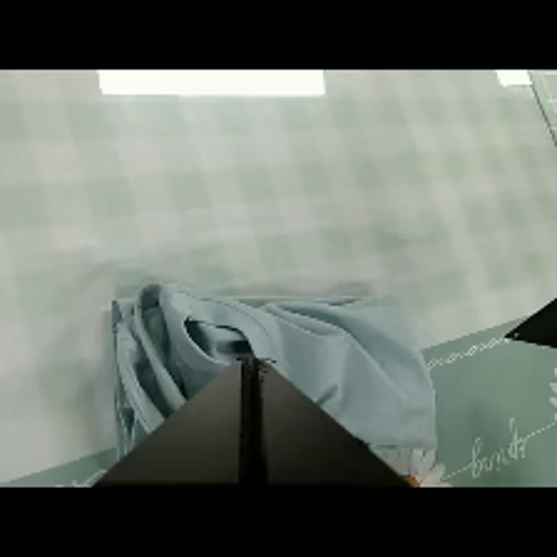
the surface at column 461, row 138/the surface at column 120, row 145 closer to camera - the surface at column 120, row 145
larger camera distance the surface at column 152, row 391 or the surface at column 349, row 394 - the surface at column 349, row 394
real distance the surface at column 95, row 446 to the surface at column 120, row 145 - 27 centimeters
